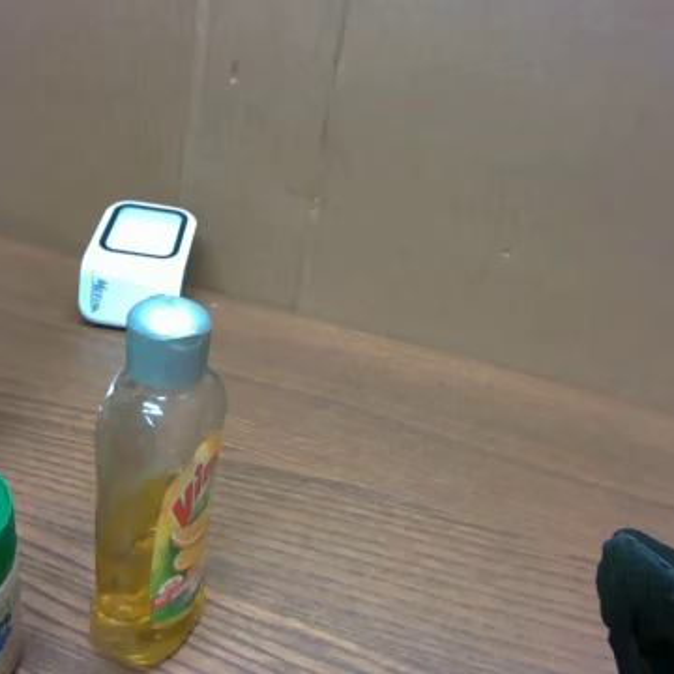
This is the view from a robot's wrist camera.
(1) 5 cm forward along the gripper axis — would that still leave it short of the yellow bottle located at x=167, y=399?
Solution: yes
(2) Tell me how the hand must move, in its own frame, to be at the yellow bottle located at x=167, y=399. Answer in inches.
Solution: left by 2.1 in; down by 1.7 in; forward by 4.7 in
